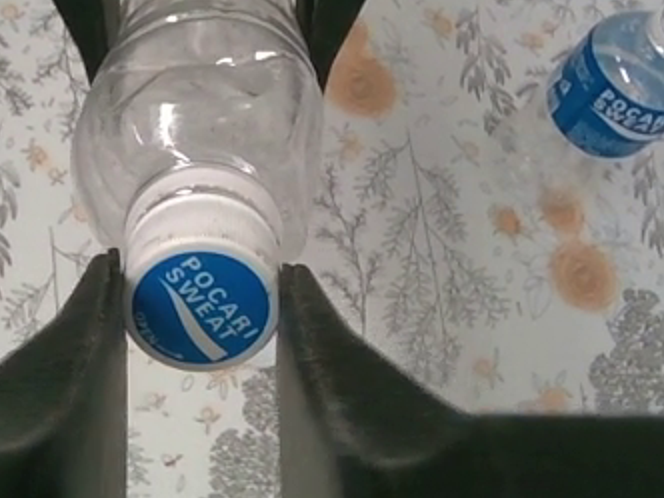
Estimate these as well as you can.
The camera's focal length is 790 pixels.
(1) For someone behind the camera facing the same way, is the blue-labelled bottle @ (201, 123) on their left-hand side?
Solution: yes
(2) If you convert top-origin pixel y to y-up coordinates using y' = height - y, which has the smaller y', the white cap @ (201, 257) or the blue-labelled bottle @ (201, 123)?
Solution: the white cap
